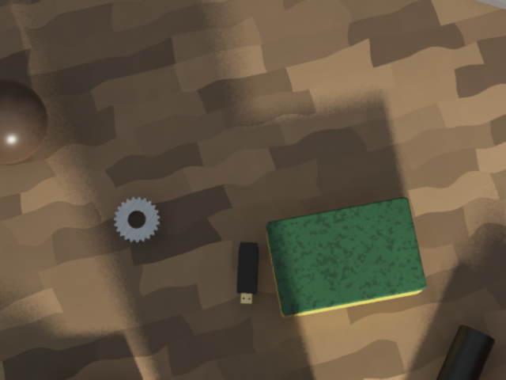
Give me the range from the camera to the spot at (7, 98). Use inches. Answer in JSON. Answer: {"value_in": 27.8}
How far off is the plug at (247, 271) from whoever took this picture? Use inches. Answer in JSON. Answer: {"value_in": 28.8}
Depth estimate for the sponge at (345, 257), please. Use inches. Answer in JSON. Answer: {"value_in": 27.9}
distance from the sponge at (345, 257) to the spot at (7, 98)? Use inches. Answer in JSON. Answer: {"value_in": 9.5}
Tell me the distance from the viewpoint to the gear at (132, 210). Use inches. Answer in JSON. Answer: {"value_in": 29.0}
